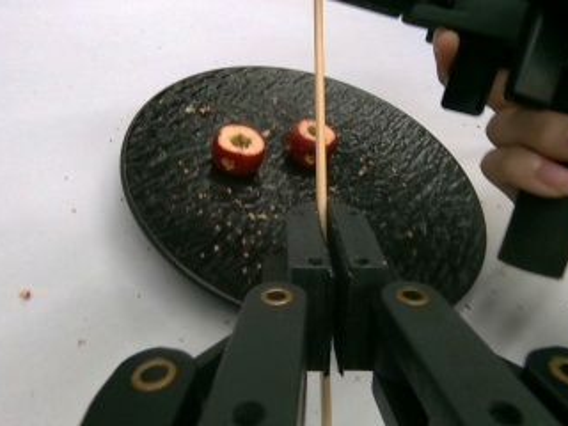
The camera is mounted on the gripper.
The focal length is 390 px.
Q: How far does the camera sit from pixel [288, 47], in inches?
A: around 14.4 inches
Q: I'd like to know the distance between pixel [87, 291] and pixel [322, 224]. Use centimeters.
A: around 11.9 centimeters
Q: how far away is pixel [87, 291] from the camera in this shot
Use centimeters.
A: around 16.5 centimeters
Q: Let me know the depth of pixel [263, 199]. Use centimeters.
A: around 21.2 centimeters
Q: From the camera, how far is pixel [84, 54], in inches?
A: around 11.1 inches
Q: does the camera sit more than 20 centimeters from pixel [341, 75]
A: yes
